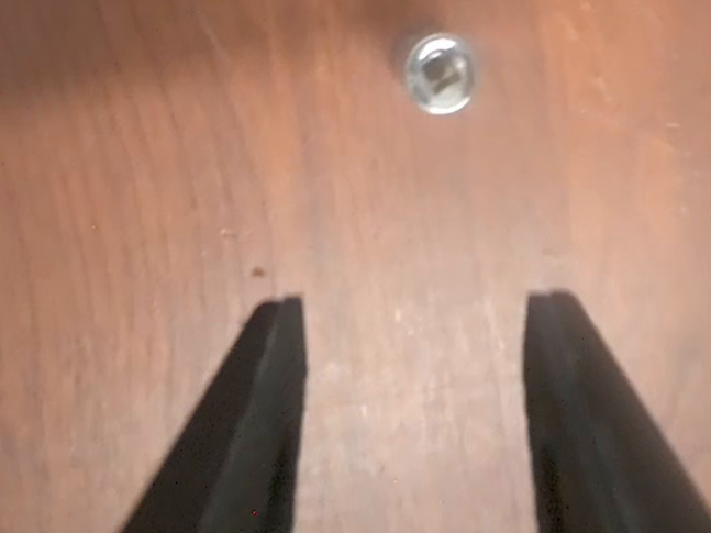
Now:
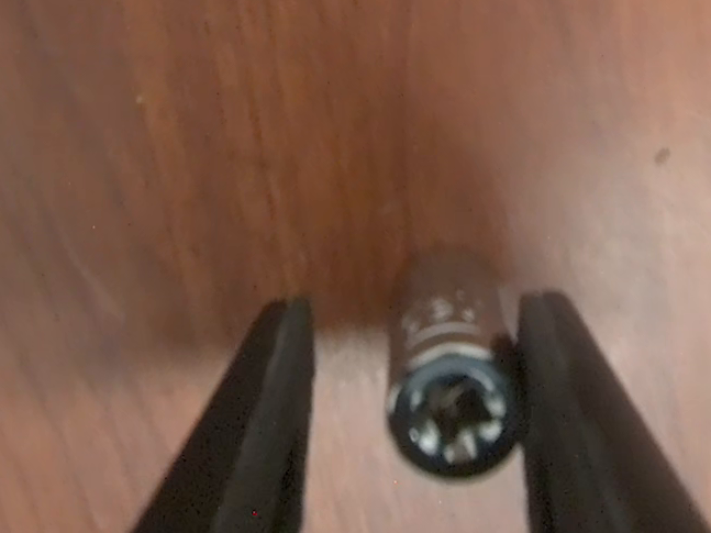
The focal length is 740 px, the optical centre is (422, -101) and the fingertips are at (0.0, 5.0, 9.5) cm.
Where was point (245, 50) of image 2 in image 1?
out of view
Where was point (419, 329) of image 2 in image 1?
[417, 56]
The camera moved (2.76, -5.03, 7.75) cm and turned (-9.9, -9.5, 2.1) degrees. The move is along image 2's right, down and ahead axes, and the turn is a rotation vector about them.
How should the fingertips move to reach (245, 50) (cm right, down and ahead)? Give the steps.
In image 1: out of view, so can't triangulate
Depth by eye ≈ 10.2 cm
Right of the camera ≈ -2.4 cm
Down from the camera ≈ 1.9 cm
Offset = (right, down, depth) − fingertips = (-2.4, 1.9, 10.2) − (0.0, 5.0, 9.5) = (-2.4, -3.1, 0.7) cm
If I closed now, would that point be between the fingertips? no
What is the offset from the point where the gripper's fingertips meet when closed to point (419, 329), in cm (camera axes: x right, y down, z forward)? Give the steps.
In image 1: (417, 56)
Lens distortion: small
With the camera's turn undone = (417, 56) rotated by (9.9, 9.5, -2.1) degrees = (543, -75)
Disparity in y = -75 − 329 = -404 px
Pixels from centre = -75 − (-101) = 26 px
Depth = (focal length × move down − pixels from centre × move ahead) ÷ disparity = (740 × (-5.03) − 26 × 7.75) ÷ (-404) = (-3722.2 − 201.5) ÷ (-404) = -3923.7 ÷ (-404) = 9.7 cm
Right of the camera ≈ 0.0 cm
Down from the camera ≈ 5.3 cm
Offset = (right, down, depth) − fingertips = (0.0, 5.3, 9.7) − (0.0, 5.0, 9.5) = (0.0, 0.3, 0.2) cm
If I closed now, would that point be between the fingertips? yes
